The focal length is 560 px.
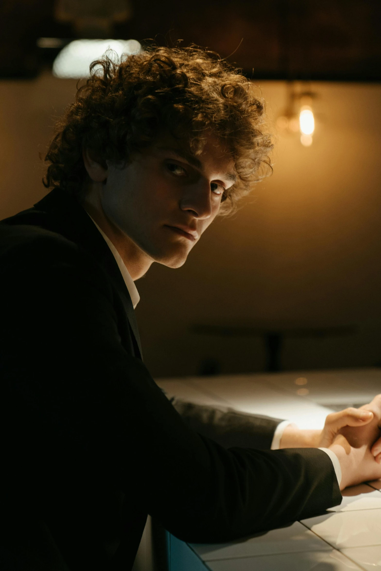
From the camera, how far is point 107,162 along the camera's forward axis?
1341 mm

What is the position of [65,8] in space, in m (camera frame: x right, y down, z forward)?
(-0.80, -1.76, 3.55)

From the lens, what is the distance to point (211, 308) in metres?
5.50

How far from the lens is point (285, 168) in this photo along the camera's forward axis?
5.51 metres

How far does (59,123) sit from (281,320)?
4.27m

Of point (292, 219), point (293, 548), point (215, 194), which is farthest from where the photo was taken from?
point (292, 219)

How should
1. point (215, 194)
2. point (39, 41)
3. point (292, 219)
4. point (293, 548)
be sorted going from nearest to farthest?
point (293, 548) < point (215, 194) < point (39, 41) < point (292, 219)

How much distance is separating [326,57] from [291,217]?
1.54 meters

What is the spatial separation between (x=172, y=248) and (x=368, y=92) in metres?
4.97

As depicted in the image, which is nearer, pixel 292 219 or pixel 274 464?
pixel 274 464

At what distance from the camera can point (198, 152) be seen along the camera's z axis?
4.09ft

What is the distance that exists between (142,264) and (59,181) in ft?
1.21

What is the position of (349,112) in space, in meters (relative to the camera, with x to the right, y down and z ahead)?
(1.58, -1.72, 5.53)

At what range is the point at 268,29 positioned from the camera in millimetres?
4414

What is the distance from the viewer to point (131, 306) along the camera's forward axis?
118 centimetres

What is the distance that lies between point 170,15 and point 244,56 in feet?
2.28

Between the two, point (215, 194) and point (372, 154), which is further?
point (372, 154)

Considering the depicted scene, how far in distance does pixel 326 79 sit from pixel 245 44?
1115 mm

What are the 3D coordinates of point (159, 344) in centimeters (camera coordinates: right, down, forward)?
(-30, 57, 538)

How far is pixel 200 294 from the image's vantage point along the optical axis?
18.0 feet

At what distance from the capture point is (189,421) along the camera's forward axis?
5.30 ft

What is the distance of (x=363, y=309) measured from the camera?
18.7ft

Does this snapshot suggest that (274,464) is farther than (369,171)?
No
